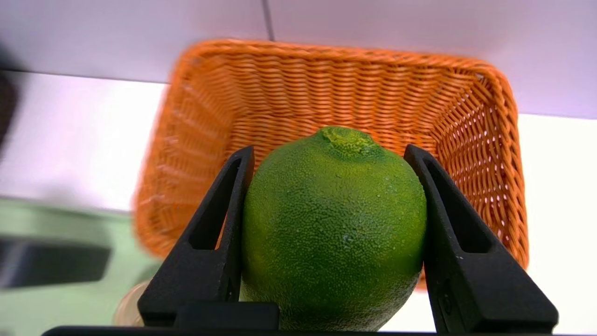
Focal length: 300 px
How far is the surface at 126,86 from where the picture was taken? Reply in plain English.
Depth: 38.7 cm.
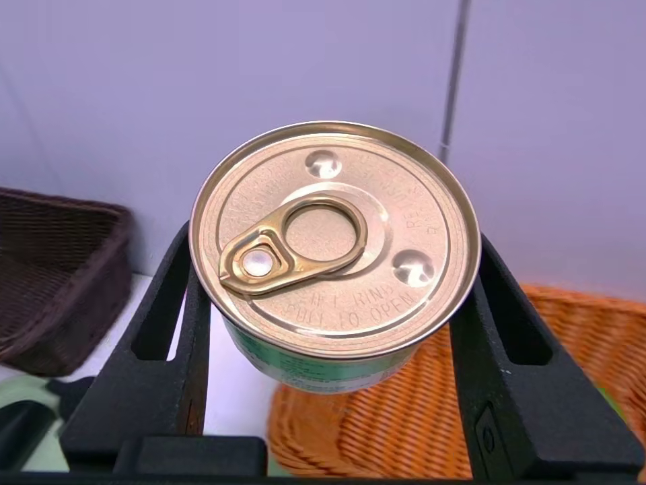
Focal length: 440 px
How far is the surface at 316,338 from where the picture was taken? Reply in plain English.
Depth: 9.9 cm.
